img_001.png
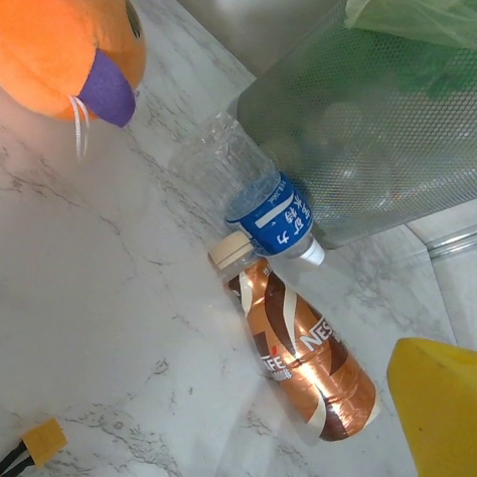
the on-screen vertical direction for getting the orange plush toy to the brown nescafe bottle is down
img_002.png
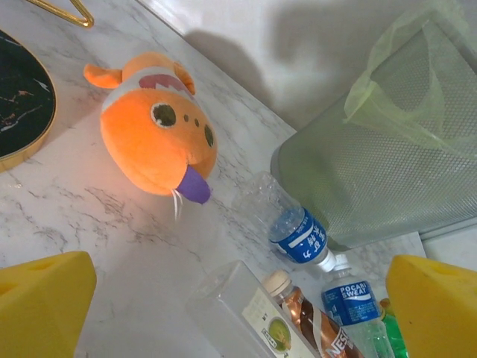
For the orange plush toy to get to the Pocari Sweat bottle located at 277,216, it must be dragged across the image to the right.
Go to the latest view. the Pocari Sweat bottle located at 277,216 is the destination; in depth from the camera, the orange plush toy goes farther
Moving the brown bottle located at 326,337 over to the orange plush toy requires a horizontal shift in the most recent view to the left.
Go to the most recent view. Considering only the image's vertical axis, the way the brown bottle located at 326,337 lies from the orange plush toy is down.
